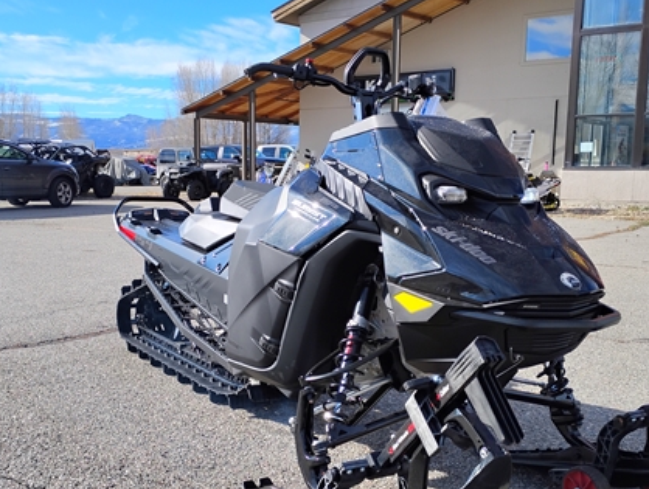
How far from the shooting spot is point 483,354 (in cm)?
191

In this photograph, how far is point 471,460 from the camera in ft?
10.8

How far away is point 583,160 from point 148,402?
16.7m

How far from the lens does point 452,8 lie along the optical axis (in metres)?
23.4

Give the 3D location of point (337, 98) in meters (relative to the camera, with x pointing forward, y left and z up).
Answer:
(25.91, -0.44, 5.05)

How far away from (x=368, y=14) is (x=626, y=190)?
8545mm

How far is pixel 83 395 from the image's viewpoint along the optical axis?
3975 millimetres

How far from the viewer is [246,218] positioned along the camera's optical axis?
3.30 m

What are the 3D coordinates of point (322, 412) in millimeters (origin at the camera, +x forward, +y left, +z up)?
(2723, 9, -632)

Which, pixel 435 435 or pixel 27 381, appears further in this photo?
pixel 27 381

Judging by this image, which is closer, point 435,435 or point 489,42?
point 435,435

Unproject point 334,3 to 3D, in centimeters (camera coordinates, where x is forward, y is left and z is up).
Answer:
(2579, -32, 823)

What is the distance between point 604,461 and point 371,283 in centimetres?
115

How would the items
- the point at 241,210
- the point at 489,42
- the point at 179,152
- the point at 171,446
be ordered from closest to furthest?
the point at 171,446, the point at 241,210, the point at 489,42, the point at 179,152

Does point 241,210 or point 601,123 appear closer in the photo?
point 241,210

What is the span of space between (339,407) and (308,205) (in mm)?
783

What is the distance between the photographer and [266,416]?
149 inches

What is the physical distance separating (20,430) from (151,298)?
5.47 ft

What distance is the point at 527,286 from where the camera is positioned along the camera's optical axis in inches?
90.4

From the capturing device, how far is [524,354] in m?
2.35

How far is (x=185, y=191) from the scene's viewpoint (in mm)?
21580

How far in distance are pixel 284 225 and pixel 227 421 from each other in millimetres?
1291

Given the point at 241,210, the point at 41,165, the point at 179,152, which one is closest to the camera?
the point at 241,210
